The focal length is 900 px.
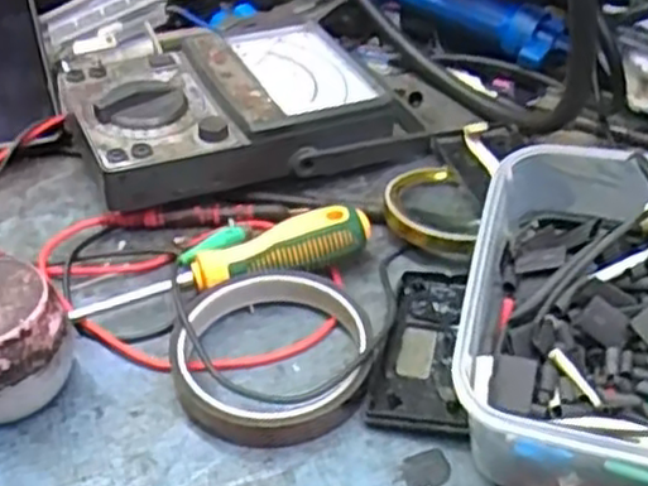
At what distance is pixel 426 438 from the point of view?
37.2 centimetres

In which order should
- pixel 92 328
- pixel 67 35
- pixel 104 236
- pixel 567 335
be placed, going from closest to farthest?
pixel 567 335
pixel 92 328
pixel 104 236
pixel 67 35

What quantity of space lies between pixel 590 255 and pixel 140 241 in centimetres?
23.7

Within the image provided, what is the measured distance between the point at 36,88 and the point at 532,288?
1.119 ft

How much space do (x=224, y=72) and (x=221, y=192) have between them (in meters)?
0.076

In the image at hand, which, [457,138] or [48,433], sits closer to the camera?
[48,433]

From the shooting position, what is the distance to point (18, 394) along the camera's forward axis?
0.372 m

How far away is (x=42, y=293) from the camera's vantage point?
0.376 meters

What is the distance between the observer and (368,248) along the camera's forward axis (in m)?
0.461

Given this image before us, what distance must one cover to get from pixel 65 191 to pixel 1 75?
0.330 feet

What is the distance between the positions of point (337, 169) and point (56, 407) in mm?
204

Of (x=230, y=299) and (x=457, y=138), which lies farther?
(x=457, y=138)

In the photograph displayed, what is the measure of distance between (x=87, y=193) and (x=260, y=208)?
10.6 cm

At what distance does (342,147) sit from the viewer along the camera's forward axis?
500 millimetres

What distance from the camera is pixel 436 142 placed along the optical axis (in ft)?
1.706

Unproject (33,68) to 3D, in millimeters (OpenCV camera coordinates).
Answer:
(-183, -110, 562)

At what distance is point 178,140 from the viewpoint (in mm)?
470

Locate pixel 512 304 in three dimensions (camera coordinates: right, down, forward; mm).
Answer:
(75, 25, 363)

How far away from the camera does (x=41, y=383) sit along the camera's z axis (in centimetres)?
37.6

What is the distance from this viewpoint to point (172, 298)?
437 mm

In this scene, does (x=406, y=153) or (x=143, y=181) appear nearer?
(x=143, y=181)

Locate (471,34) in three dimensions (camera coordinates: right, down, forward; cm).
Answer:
(9.5, -13.4, 57.6)

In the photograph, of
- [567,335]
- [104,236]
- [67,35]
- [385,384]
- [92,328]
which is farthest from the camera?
[67,35]
